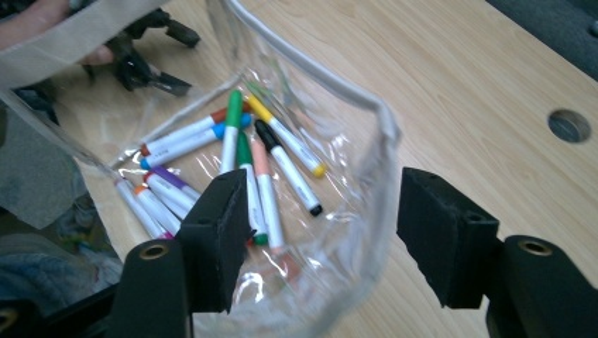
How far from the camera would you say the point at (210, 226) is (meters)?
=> 0.070 meters
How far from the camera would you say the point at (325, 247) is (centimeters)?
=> 31.1 centimeters
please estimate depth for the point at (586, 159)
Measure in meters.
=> 0.352 meters
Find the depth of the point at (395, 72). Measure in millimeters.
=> 407 millimeters
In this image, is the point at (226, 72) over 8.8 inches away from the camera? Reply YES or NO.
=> YES
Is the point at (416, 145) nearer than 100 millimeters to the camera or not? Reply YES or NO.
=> NO
